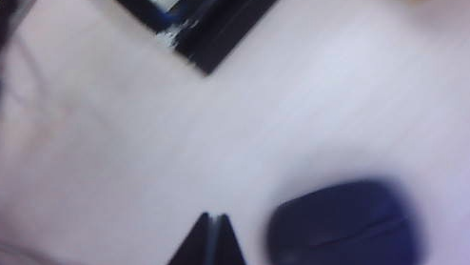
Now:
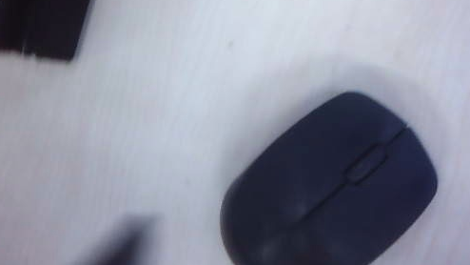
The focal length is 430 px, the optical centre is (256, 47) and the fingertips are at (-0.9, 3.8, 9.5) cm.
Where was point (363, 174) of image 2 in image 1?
[369, 236]
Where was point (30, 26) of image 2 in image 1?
[199, 46]
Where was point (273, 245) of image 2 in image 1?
[296, 255]
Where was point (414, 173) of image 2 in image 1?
[404, 248]
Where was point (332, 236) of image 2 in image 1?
[338, 264]
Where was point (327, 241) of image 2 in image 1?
out of view
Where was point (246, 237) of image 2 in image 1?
[280, 244]
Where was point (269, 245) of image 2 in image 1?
[294, 254]
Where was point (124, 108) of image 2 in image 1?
[225, 122]
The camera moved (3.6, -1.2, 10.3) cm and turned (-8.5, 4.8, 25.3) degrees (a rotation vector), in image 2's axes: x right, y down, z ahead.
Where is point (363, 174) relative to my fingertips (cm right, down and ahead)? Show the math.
In image 1: (369, 236)
Lens distortion: small
With the camera's turn undone = (369, 236) rotated by (8.5, -4.8, -25.3) degrees = (380, 109)
Parallax in y = 109 - 174 = -65 px
Pixels from centre = 109 - 47 = 62 px
Depth = (focal length · move down - pixels from centre · move ahead) / parallax = (430 · (-1.2) - 62 · 10.3) / (-65) = (-516 - 638.6) / (-65) = -1154.6 / (-65) = 17.8 cm
Right of the camera = (x - centre x) · depth / focal length = (363 - 256) · 17.8 / 430 = 4.4 cm
Down from the camera = (y - centre y) · depth / focal length = (174 - 47) · 17.8 / 430 = 5.3 cm
From the fingertips = (right, down, depth) - fingertips = (4.4, 5.3, 17.8) - (-0.9, 3.8, 9.5) = (5.3, 1.5, 8.3) cm
Between the fingers? no
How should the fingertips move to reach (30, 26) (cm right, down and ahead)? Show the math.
In image 1: (199, 46)
Lens distortion: small
With the camera's turn undone = (199, 46) rotated by (8.5, -4.8, -25.3) degrees = (154, 16)
Parallax in x = 154 - 30 = 124 px
Pixels from centre = 154 - 256 = -102 px
Depth = (focal length · move right - pixels from centre · move ahead) / parallax = (430 · 3.6 - (-102) · 10.3) / 124 = (1548 - (-1050.6)) / 124 = 2598.6 / 124 = 21.0 cm
Right of the camera = (x - centre x) · depth / focal length = (30 - 256) · 21.0 / 430 = -11.0 cm
Down from the camera = (y - centre y) · depth / focal length = (26 - 47) · 21.0 / 430 = -1.0 cm
From the fingertips = (right, down, depth) - fingertips = (-11.0, -1.0, 21.0) - (-0.9, 3.8, 9.5) = (-10.1, -4.8, 11.5) cm
Between the fingers? no
